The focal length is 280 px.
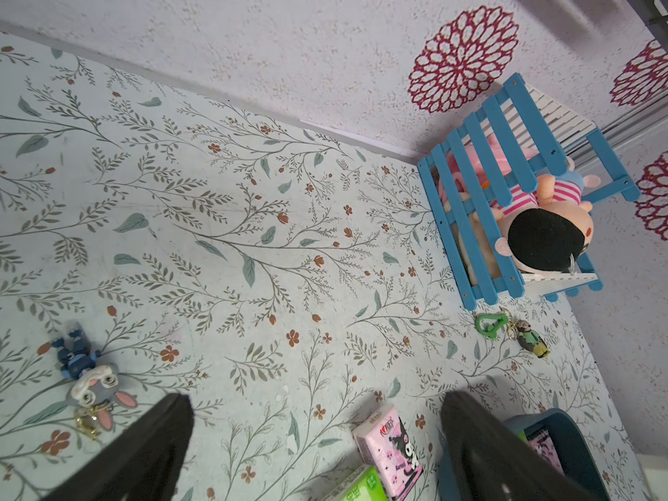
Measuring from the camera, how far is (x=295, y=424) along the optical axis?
0.977 feet

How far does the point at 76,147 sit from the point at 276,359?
31.2cm

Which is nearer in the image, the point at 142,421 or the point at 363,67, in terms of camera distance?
the point at 142,421

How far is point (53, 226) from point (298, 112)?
387 millimetres

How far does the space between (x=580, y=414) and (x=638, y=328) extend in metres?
0.24

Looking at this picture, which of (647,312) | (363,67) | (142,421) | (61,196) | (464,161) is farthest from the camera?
(647,312)

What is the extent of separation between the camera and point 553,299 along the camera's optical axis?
63.2 centimetres

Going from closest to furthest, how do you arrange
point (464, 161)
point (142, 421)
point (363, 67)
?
point (142, 421) → point (363, 67) → point (464, 161)

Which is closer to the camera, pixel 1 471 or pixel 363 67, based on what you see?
pixel 1 471

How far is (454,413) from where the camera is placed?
9.0 cm

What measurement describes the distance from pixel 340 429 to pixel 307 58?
48.5 centimetres

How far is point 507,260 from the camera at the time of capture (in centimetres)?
44.3

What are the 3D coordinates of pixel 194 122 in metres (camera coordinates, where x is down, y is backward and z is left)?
(-0.168, -0.385, 0.196)

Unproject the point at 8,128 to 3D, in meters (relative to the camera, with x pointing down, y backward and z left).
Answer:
(-0.118, -0.274, 0.335)

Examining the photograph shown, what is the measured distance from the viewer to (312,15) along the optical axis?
0.38 metres

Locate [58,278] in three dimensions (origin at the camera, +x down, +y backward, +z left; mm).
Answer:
(24, -248, 253)

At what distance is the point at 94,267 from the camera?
265 mm

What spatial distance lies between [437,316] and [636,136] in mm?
610

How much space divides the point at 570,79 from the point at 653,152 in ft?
0.87

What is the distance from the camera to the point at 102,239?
0.28 meters

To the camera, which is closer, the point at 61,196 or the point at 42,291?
the point at 42,291

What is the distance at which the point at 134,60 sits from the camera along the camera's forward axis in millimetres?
389

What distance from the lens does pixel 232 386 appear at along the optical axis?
28.2cm
